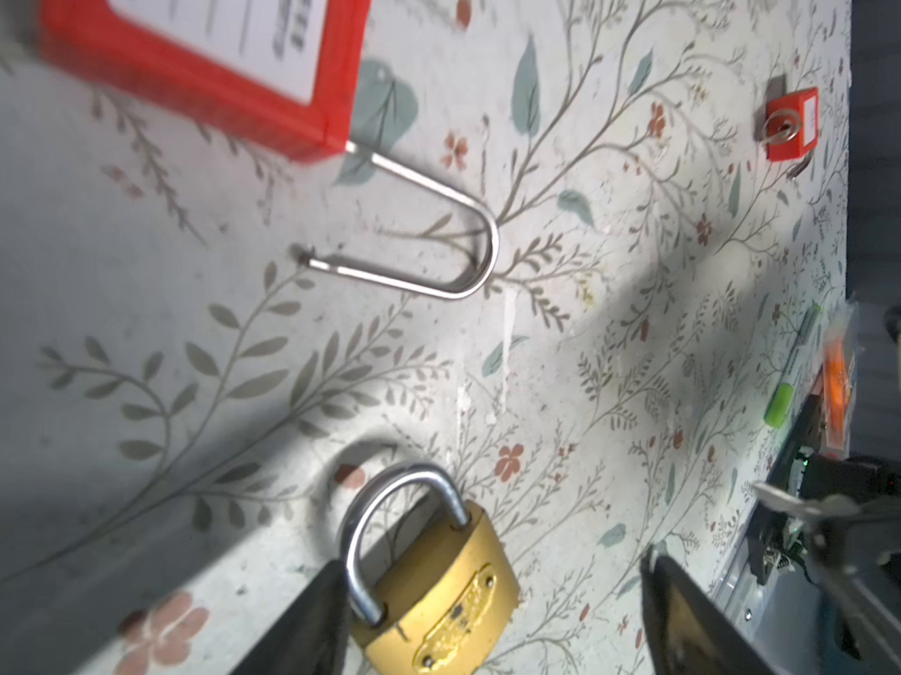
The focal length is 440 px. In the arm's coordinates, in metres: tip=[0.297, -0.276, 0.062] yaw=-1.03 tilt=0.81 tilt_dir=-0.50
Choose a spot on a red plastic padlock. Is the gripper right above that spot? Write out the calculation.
Red plastic padlock: pixel (201, 33)
Spot straight below the gripper: (382, 505)
Offset right in the picture: about -0.044 m
Offset up in the picture: about 0.098 m
Picture right, in the arm's axes = (cos(yaw), sin(yaw)) = (cos(-1.03), sin(-1.03)) = (0.515, -0.857)
Picture up, in the arm's axes = (-sin(yaw), cos(yaw)) = (0.857, 0.515)
Move = offset right * picture right + offset up * picture up = -0.044 * (0.515, -0.857) + 0.098 * (0.857, 0.515) = (0.061, 0.088) m
Target = tip + move = (0.297, -0.276) + (0.061, 0.088) = (0.358, -0.188) m
Distance to move = sqrt(0.061^2 + 0.088^2) = 0.107 m
Lined up (within 0.02 m)? 0.107 >= 0.02, so no
